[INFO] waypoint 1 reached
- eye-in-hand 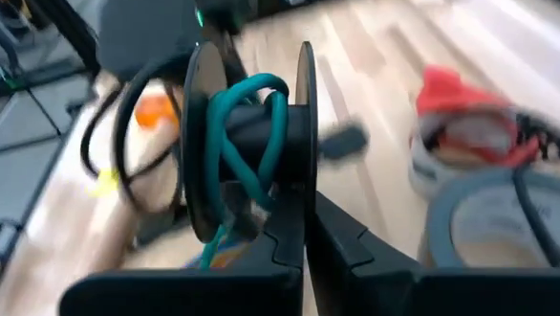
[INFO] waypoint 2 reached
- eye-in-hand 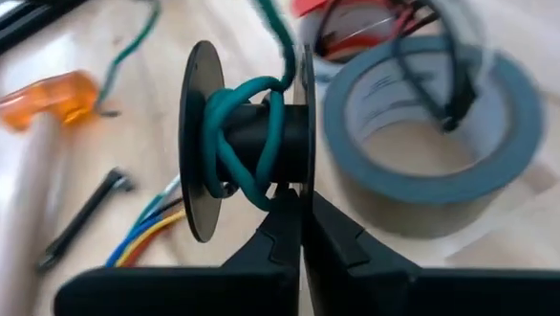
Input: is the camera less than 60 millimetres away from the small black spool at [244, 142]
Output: no
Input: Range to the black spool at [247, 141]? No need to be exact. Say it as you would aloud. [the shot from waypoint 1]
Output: one hundred ten millimetres
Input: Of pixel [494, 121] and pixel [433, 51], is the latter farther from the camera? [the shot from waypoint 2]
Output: yes
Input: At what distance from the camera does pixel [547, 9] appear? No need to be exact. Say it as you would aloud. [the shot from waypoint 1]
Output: four hundred eight millimetres
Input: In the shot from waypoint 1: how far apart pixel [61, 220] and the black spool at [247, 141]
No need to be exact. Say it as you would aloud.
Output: three hundred sixty-eight millimetres
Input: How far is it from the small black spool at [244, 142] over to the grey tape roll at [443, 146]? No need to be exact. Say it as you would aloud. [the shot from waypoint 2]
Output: one hundred seventy-two millimetres
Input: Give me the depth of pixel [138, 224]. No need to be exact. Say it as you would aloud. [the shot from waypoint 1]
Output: three hundred twenty-two millimetres
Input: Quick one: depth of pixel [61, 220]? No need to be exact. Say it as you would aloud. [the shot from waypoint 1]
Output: three hundred sixty-four millimetres
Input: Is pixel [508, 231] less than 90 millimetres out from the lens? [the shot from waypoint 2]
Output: no
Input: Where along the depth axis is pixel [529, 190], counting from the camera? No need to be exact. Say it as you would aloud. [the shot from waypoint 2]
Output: one hundred ninety-seven millimetres
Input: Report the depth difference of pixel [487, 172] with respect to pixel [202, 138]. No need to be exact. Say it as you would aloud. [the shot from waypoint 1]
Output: ninety-seven millimetres
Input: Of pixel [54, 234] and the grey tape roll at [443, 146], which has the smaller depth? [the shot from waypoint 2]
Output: the grey tape roll at [443, 146]
